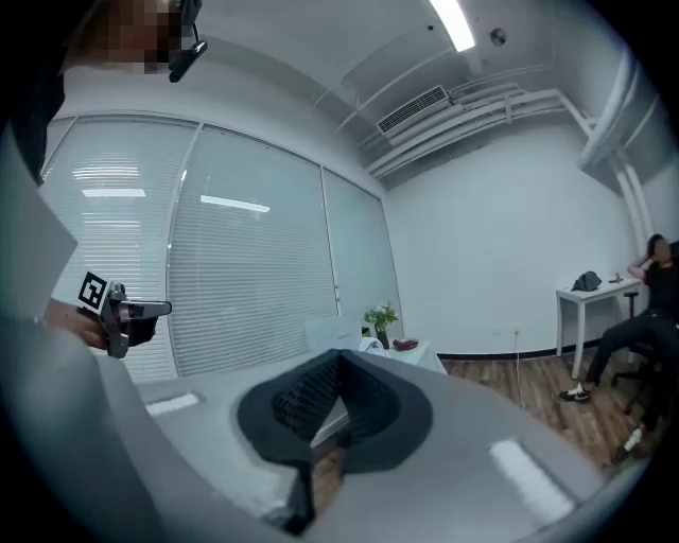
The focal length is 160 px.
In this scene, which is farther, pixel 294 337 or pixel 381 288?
pixel 381 288

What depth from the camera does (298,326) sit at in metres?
1.016

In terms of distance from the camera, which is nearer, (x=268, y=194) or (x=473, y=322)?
(x=268, y=194)

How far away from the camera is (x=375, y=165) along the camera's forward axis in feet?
6.676

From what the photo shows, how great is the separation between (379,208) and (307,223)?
1.343 meters

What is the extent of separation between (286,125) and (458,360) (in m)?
3.317

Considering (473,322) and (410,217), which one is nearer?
(473,322)

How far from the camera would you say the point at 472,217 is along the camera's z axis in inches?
62.84

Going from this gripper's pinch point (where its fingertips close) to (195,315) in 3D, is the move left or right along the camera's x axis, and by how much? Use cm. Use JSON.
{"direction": "left", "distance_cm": 71.9}

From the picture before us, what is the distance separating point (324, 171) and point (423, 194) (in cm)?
147.2

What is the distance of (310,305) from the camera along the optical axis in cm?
111.2

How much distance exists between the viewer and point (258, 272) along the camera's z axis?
2.962 feet

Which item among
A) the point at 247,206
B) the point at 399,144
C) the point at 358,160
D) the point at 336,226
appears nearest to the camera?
the point at 247,206

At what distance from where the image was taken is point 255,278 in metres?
0.882

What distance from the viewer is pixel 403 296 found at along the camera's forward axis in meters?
2.133

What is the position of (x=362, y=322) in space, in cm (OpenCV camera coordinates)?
(20.5, 50.6, 145.3)

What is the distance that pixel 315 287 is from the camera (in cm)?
117.6

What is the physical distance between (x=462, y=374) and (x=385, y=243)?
1.869 metres

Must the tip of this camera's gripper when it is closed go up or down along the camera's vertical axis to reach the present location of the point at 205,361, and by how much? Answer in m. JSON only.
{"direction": "down", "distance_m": 0.410}

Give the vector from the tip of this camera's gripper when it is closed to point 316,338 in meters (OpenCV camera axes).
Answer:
(-0.132, 0.356, 0.782)

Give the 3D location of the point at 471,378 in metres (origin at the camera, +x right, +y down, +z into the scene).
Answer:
(1.402, 1.168, 1.228)

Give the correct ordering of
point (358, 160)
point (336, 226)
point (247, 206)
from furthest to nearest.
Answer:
point (358, 160) > point (336, 226) > point (247, 206)

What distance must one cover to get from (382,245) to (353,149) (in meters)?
1.485

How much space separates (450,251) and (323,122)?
2317 millimetres

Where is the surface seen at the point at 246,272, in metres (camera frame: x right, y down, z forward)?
(-0.545, 0.017, 0.854)

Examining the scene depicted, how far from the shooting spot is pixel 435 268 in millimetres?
1896

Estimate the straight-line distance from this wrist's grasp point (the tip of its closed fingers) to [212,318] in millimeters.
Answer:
893
